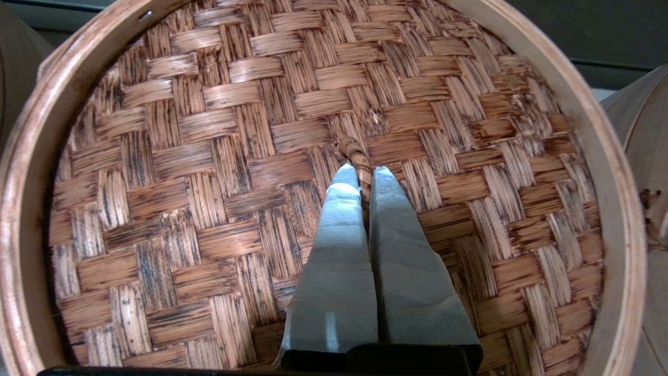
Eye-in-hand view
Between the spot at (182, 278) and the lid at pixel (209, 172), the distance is 0.044 m.
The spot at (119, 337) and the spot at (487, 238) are 0.157 m apart.
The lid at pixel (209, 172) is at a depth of 0.144 m.
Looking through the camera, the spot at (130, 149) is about 0.144 m away.
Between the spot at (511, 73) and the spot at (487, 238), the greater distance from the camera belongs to the spot at (511, 73).
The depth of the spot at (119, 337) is 0.130 m.
